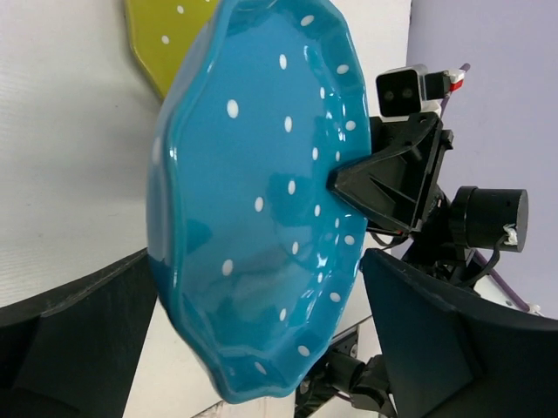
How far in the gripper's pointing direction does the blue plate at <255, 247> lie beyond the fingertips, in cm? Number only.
1.0

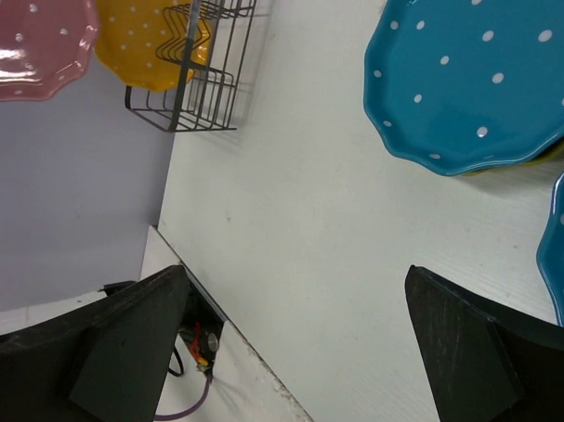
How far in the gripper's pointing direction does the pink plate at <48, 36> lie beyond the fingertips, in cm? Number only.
31.7

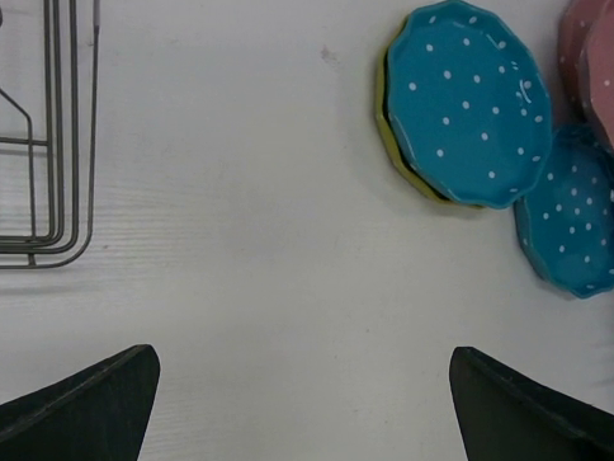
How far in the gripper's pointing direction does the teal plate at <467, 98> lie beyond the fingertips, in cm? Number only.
36.1

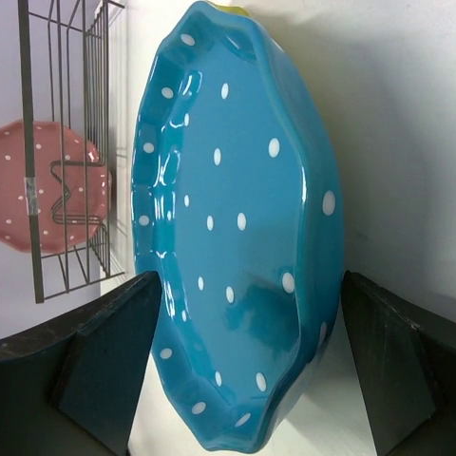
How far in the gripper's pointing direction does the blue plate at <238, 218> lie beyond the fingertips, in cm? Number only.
2.7

